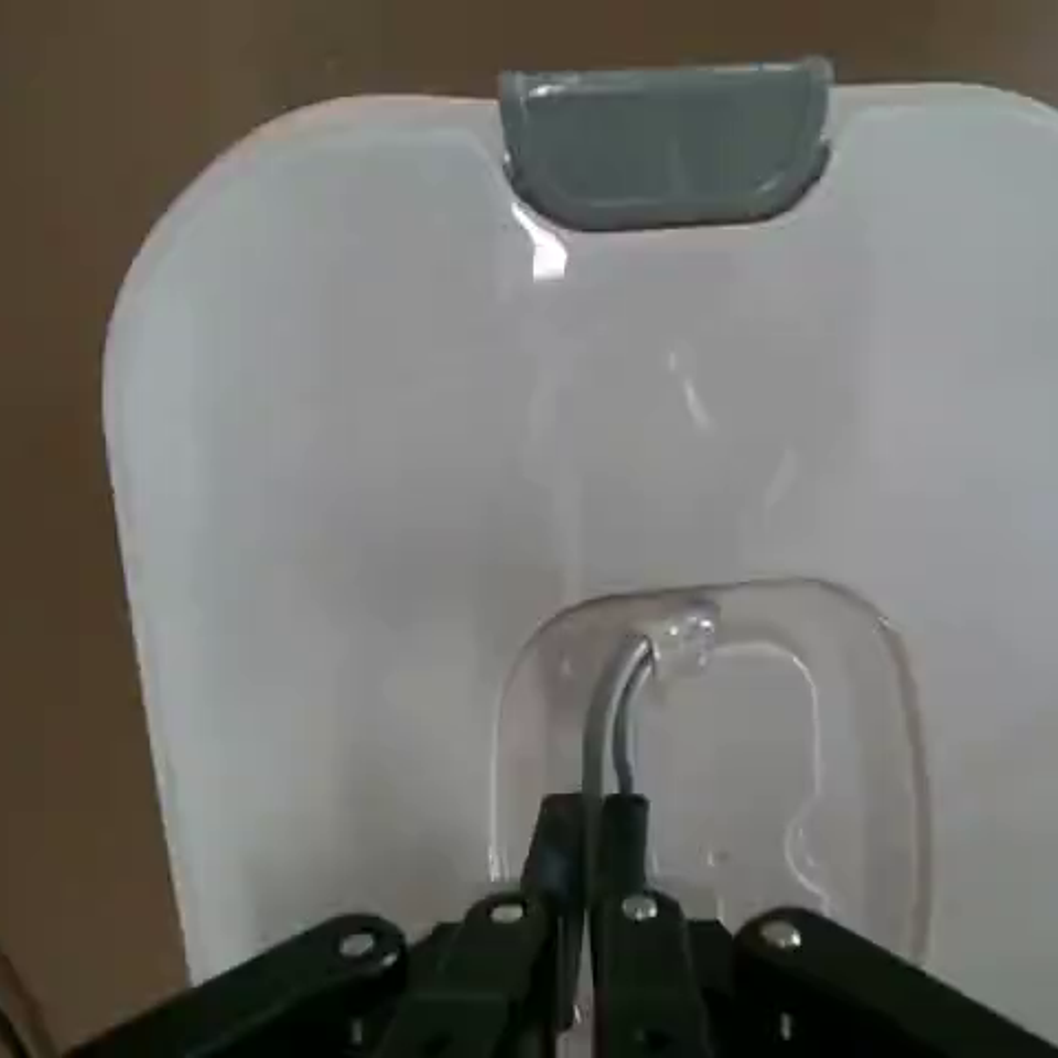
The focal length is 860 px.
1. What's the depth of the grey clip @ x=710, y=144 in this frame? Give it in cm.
17.4 cm, roughly.
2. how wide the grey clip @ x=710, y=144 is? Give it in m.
About 0.030 m.
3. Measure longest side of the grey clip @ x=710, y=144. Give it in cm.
Probably 6.4 cm.
